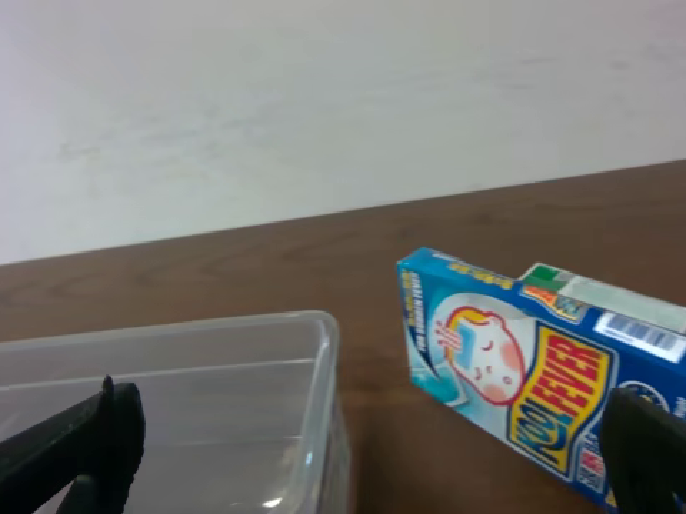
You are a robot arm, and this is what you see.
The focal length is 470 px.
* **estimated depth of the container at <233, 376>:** 28 cm
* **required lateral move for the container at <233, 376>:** left
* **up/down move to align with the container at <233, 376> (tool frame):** 11 cm down
